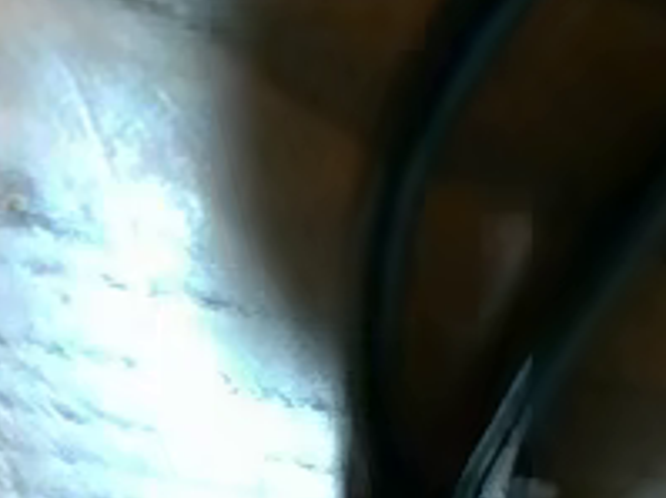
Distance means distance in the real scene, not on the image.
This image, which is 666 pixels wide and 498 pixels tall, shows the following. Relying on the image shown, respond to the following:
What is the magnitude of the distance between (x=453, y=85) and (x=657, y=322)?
0.025 metres

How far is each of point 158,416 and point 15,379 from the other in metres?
0.012

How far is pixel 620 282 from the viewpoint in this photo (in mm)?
80

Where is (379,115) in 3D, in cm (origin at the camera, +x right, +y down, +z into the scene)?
(0.4, -1.0, 7.8)

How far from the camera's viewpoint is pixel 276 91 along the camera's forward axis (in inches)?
3.07

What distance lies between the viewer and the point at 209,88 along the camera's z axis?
7.9cm

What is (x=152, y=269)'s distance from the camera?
3.41 inches

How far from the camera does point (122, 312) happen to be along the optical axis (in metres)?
0.089

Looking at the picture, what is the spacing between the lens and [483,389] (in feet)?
0.282

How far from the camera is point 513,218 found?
0.079m

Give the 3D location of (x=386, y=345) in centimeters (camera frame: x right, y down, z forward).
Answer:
(0.4, 0.7, 8.5)

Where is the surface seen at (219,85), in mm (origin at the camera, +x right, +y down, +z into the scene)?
(-8, -12, 78)

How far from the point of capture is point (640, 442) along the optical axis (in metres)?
0.088

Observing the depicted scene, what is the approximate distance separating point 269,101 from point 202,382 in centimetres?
2.6

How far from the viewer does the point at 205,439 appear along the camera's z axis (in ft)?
0.310

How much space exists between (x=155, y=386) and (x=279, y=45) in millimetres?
32
